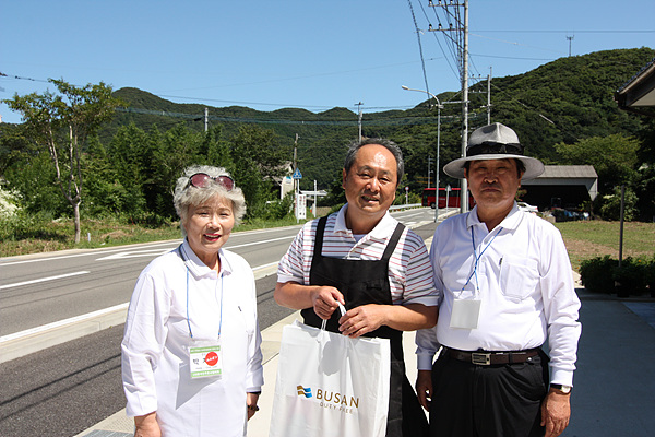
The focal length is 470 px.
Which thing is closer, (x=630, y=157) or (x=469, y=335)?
(x=469, y=335)

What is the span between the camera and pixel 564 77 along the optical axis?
72.9m

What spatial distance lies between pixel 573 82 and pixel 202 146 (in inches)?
2362

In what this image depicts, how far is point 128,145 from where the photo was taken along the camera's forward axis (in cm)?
3000

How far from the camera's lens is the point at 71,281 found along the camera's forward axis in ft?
33.7

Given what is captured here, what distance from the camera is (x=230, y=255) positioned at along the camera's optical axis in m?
2.25

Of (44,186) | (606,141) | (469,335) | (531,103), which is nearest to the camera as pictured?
(469,335)

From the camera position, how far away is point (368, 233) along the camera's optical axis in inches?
81.4

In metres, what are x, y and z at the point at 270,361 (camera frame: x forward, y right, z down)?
(4.66, -0.57, 1.42)

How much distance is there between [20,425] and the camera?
12.0 feet

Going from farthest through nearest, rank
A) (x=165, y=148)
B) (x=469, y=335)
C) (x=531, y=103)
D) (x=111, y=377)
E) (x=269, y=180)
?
(x=531, y=103) > (x=269, y=180) > (x=165, y=148) > (x=111, y=377) > (x=469, y=335)

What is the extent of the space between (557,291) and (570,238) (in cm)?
2177

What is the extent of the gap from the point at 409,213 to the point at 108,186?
107ft

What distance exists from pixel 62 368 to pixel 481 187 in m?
4.76

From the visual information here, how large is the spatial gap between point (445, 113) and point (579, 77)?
23403 millimetres

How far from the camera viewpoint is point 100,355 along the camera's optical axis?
5355mm

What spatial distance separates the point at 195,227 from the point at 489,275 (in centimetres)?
129

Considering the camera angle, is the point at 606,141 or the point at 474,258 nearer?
the point at 474,258

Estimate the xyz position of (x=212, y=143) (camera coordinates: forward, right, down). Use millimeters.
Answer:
(34031, -8365, -5432)

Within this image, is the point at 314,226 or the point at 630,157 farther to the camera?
the point at 630,157

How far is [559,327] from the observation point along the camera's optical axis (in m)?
1.97

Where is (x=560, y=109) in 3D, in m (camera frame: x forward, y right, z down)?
(64.50, 32.09, -14.95)

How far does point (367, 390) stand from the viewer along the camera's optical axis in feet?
5.81
